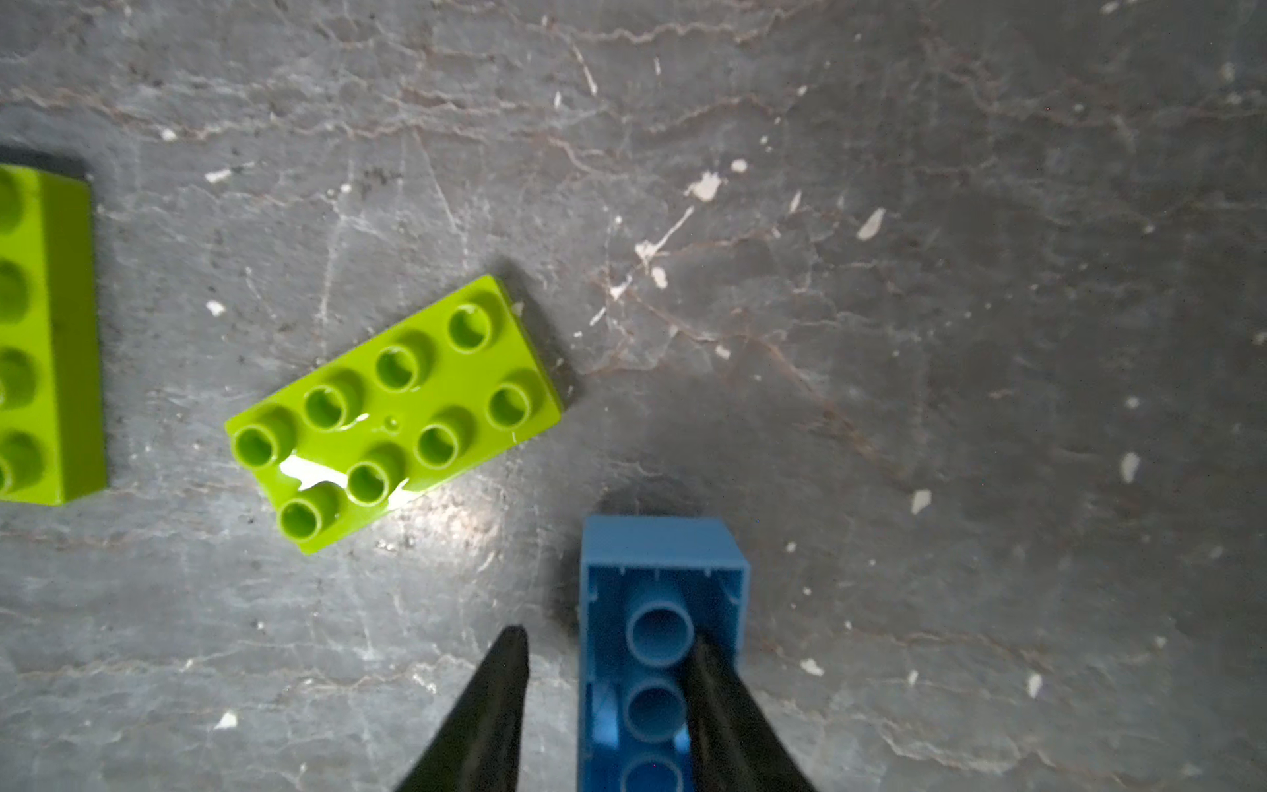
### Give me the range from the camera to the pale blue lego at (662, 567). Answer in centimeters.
8.9

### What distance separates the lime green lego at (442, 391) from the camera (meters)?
0.090

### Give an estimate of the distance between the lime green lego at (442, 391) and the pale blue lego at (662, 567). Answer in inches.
2.2

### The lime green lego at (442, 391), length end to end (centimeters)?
6.2

